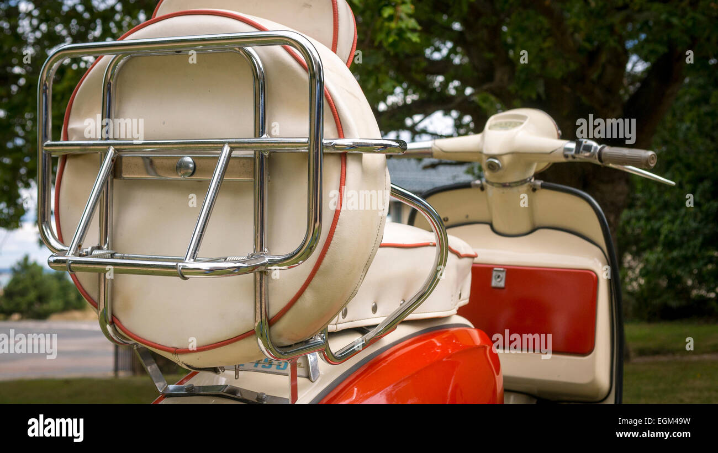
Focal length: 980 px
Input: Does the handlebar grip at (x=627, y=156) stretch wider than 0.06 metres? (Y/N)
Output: N.
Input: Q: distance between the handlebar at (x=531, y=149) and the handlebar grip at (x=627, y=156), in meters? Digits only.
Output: 0.24
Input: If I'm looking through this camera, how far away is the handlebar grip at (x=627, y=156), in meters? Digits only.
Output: 1.77
